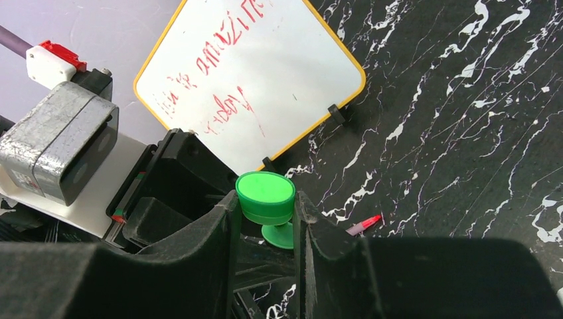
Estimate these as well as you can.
Confirm or deny: the green cap is wider than 1 cm. True or false? Answer: True.
Which one is closer to the lens, the green cap or the thick pen, in this image? Answer: The green cap.
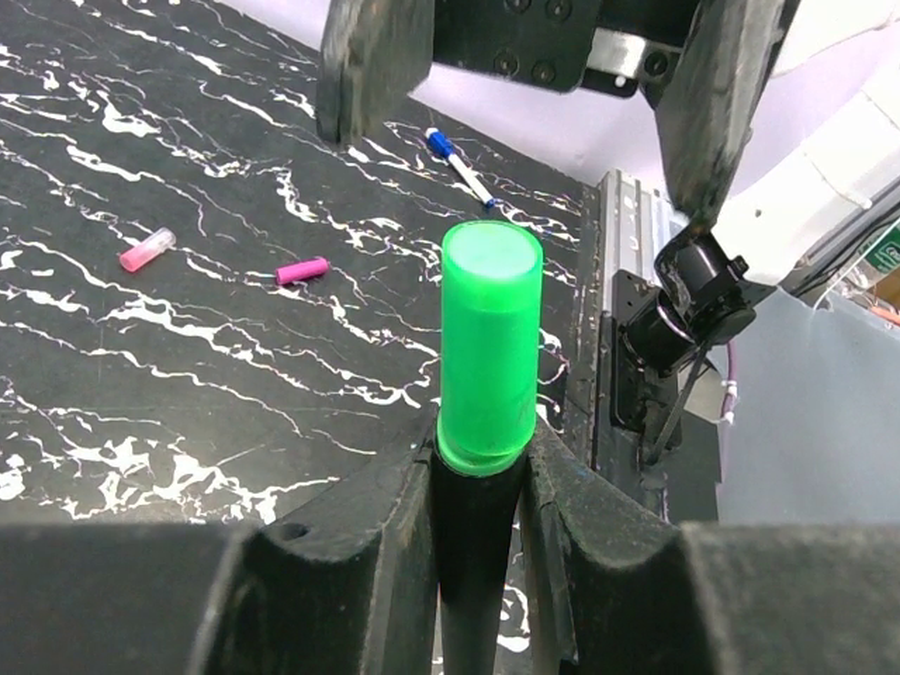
Which one is closer to the lens, the magenta cap at 308,267 or the green cap at 490,249, in this image? Answer: The green cap.
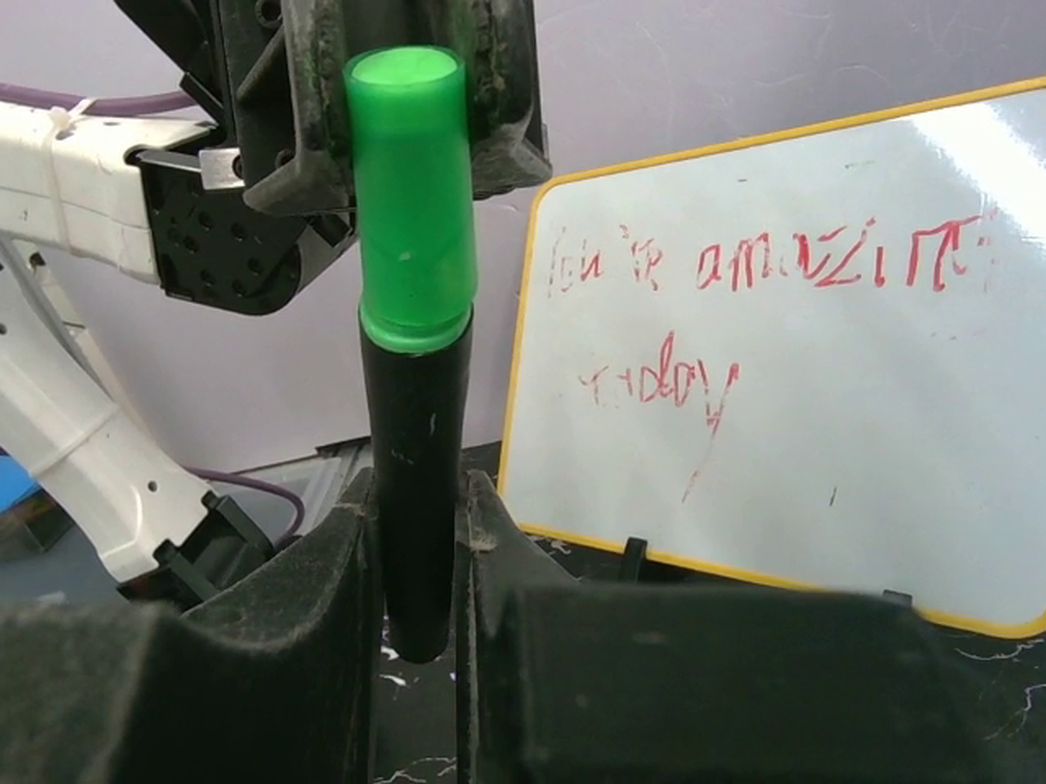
Which one is closer to the lens, the whiteboard at 803,317 or the green cap, in this image? Answer: The green cap.
